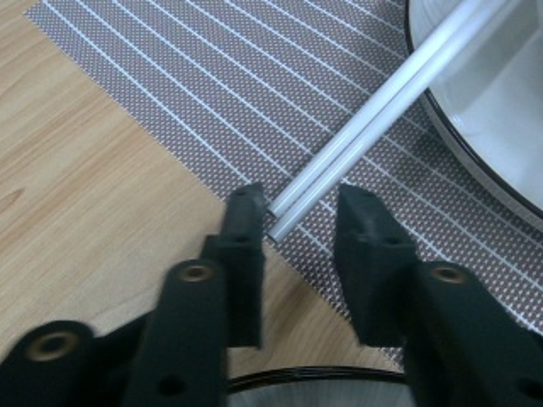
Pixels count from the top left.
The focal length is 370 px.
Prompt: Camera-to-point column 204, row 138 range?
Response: Roughly 0.153 metres

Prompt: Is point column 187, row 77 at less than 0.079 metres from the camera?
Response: No

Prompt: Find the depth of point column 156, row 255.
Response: Roughly 0.134 metres

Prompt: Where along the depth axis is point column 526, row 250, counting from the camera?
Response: Roughly 0.125 metres

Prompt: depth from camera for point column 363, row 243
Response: Roughly 0.080 metres

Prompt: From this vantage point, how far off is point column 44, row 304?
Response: Roughly 0.129 metres

